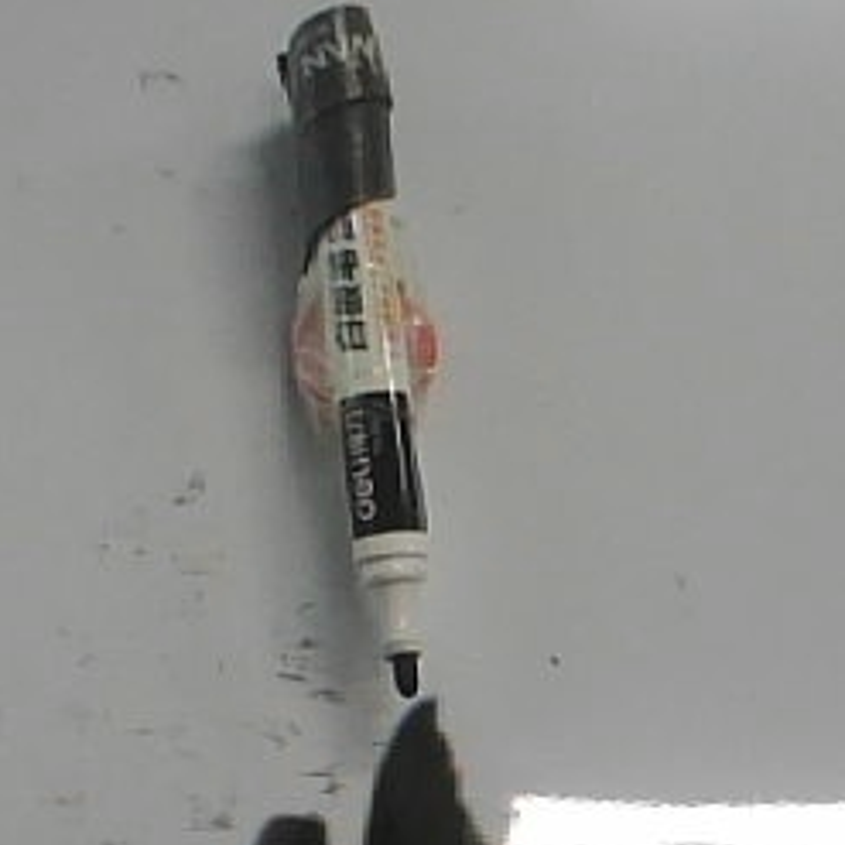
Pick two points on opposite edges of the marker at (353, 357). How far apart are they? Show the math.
Real size ≈ 2.9 cm
Endpoints: (297, 369), (434, 342)
Size in the image = √((434 - 297)² + (369 - 342)²) = 140 px
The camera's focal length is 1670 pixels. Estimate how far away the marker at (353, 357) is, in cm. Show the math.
Distance from the camera = focal length · real size / size in the image = 1670 · 2.9 / 140 = 34.6 cm
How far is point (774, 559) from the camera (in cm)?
34.3
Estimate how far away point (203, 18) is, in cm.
36.7
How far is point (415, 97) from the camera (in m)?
0.364
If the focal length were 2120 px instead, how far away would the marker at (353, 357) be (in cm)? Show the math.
Distance from the camera = focal length · real size / size in the image = 2120 · 2.9 / 140 = 43.9 cm
